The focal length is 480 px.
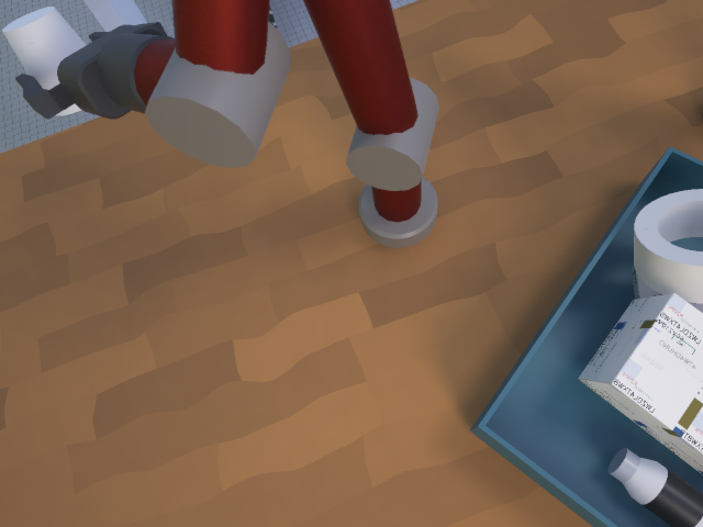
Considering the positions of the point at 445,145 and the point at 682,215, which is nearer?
the point at 682,215

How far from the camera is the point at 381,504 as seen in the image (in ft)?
1.634

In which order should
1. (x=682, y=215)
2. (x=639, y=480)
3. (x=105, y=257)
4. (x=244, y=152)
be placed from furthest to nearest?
(x=105, y=257) → (x=682, y=215) → (x=639, y=480) → (x=244, y=152)

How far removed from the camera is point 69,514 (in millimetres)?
532

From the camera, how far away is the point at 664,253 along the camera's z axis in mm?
440

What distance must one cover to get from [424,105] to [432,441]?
34.9 cm

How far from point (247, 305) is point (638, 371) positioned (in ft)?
1.404

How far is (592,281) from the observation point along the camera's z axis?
0.557m

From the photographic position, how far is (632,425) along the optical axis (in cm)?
49.5

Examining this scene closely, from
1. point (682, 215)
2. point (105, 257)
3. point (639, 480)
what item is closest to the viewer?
point (639, 480)

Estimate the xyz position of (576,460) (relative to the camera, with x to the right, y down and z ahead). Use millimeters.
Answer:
(231, 203, 489)

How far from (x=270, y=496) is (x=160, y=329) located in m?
0.245

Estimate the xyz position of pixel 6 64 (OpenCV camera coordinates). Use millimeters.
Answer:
(-1530, -883, 2106)

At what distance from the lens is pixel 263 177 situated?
67.3cm

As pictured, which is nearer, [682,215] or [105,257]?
[682,215]

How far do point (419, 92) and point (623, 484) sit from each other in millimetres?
426

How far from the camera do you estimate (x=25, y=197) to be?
28.03 inches

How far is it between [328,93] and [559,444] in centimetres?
55.6

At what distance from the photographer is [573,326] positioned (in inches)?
21.27

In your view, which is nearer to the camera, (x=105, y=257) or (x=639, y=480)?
(x=639, y=480)

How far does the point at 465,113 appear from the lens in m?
0.673

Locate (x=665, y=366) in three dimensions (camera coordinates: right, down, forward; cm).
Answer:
(27.7, 9.1, 42.0)

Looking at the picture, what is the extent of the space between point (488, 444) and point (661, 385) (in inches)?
6.80
